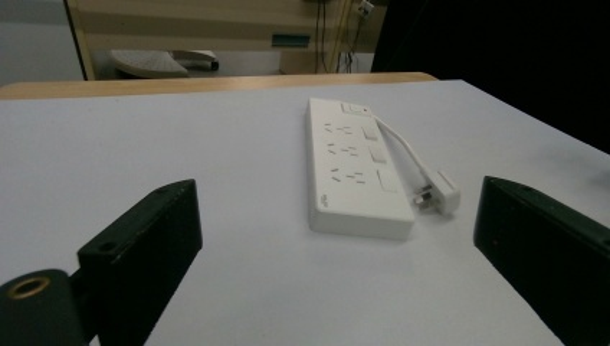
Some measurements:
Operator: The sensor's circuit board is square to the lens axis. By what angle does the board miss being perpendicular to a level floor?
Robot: 37°
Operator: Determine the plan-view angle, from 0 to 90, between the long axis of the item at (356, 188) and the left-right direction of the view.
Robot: 89°
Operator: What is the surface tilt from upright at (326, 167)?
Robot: 90°
